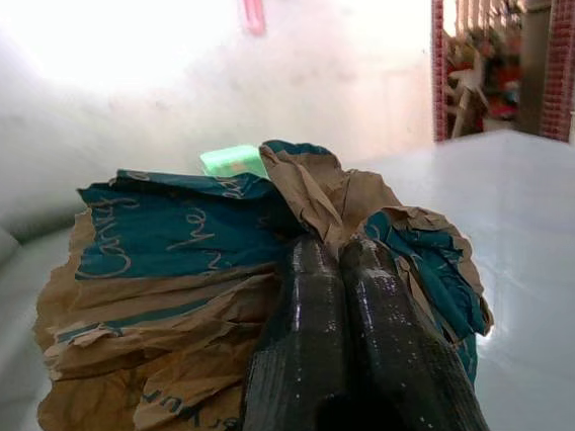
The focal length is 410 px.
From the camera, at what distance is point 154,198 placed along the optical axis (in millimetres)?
129

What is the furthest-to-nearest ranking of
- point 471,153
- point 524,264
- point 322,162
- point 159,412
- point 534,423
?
1. point 471,153
2. point 524,264
3. point 534,423
4. point 322,162
5. point 159,412

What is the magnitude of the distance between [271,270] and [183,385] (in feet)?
0.124

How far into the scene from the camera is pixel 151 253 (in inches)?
4.49

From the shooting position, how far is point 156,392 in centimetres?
8.7

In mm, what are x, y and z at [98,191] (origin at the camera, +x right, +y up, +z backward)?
(-59, 7, -130)

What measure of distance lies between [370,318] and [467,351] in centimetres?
6.2

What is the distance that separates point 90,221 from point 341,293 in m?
0.086

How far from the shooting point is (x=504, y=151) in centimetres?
83.2

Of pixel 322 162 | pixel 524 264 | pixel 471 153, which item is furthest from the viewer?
pixel 471 153

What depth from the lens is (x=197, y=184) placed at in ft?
0.424

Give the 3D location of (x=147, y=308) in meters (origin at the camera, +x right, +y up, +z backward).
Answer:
(-0.035, -0.023, -0.103)

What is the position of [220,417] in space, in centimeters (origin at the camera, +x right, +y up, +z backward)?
(-1.4, -4.1, -8.3)

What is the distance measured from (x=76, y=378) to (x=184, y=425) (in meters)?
0.028

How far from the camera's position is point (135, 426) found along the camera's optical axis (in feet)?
0.266

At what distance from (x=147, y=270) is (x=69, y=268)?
0.076 ft

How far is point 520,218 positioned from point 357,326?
0.479m

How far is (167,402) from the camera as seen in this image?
0.085m

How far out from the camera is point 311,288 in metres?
0.074

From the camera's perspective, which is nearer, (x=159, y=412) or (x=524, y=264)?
(x=159, y=412)

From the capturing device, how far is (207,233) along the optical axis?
12.0 cm

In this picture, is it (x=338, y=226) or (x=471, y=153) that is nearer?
(x=338, y=226)

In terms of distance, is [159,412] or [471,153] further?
[471,153]
